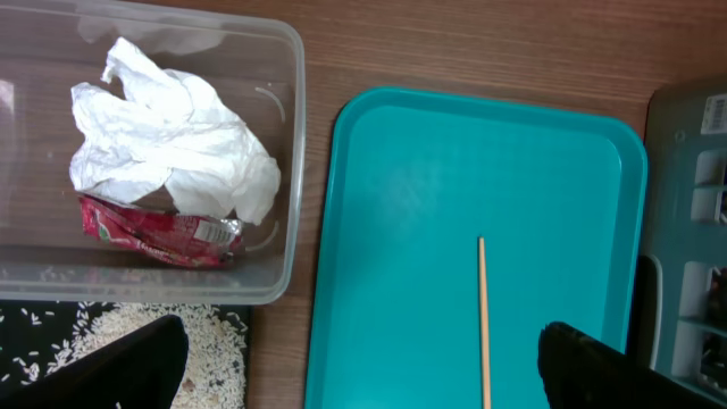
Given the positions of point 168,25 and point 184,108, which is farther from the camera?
point 184,108

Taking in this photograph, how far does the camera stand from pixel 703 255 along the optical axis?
1.005 ft

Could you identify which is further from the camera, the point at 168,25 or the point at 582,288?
the point at 582,288

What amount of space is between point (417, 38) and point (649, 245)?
29.8 centimetres

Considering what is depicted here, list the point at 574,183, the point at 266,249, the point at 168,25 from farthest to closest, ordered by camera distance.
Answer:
the point at 574,183 > the point at 266,249 > the point at 168,25

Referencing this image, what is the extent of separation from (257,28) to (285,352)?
0.270m

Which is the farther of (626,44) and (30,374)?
(626,44)

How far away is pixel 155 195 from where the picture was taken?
1.045 ft

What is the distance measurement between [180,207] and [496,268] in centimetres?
29.6

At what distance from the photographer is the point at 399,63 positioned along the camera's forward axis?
343 millimetres

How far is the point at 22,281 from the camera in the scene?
0.788ft

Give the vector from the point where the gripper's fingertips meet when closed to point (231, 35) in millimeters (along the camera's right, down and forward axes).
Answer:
(-87, -146, 148)

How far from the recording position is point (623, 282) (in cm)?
35.8

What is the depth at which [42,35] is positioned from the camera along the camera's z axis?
0.267 meters

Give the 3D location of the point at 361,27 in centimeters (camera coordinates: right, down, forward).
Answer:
(-0.3, -16.4, 33.8)

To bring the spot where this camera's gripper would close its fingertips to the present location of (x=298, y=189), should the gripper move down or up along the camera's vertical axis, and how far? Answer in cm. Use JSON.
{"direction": "up", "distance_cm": 4.5}

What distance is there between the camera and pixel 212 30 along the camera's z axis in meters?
0.235

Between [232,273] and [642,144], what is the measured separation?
39.2 centimetres

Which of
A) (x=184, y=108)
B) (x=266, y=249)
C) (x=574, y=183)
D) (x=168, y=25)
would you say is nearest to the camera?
(x=168, y=25)

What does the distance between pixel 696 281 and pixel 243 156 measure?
399 millimetres

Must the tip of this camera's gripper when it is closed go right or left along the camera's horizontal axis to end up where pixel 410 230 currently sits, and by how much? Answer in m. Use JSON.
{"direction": "right", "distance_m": 0.044}

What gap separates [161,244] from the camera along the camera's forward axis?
0.988ft

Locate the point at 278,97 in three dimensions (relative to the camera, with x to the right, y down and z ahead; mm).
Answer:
(-77, -98, 331)

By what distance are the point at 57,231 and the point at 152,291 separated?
15.3 cm

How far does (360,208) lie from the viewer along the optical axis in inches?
13.42

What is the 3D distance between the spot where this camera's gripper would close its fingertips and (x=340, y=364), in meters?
0.273

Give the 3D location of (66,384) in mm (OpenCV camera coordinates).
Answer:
(-49, 29, 60)
